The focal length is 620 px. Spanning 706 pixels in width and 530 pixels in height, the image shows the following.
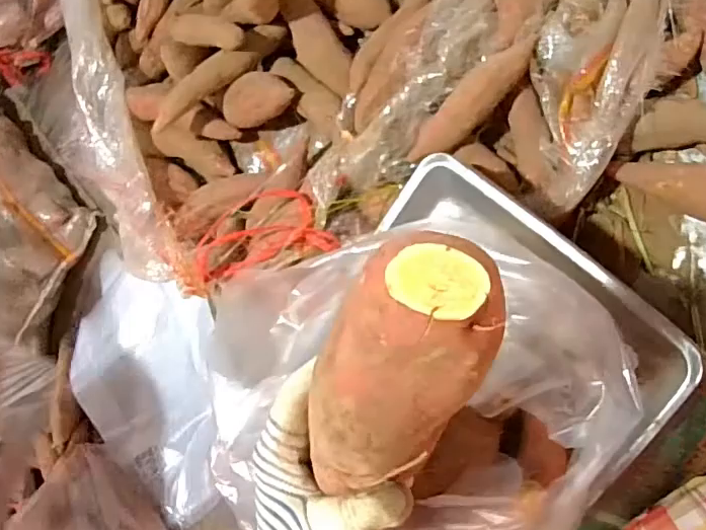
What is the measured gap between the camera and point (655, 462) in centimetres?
38.8

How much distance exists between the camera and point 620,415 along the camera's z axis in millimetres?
288

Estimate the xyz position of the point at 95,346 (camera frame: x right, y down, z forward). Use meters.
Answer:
(-0.361, 0.113, 0.815)

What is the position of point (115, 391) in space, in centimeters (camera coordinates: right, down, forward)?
(-33.0, 17.4, 80.6)

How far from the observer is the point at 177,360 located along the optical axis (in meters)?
0.762

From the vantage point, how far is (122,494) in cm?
75.6

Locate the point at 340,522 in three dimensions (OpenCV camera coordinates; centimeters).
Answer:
(-0.6, 11.1, 25.2)

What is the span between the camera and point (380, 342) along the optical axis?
194 millimetres

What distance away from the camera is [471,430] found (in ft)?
1.289

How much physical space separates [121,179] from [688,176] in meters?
0.589

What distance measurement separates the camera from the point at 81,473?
31.56 inches

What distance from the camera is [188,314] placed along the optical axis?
0.766 m

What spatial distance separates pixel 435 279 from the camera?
190 millimetres
